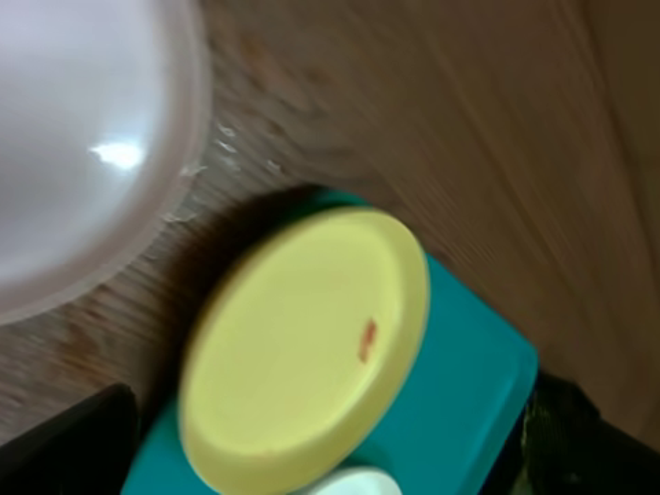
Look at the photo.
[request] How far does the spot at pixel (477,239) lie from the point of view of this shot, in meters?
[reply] approx. 0.39 meters
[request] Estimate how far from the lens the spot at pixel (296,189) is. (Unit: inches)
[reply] approx. 10 inches
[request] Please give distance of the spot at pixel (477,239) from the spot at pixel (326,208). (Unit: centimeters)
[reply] approx. 17 centimeters
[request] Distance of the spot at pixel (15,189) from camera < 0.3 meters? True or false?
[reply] true
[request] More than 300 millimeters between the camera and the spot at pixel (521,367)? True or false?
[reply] true
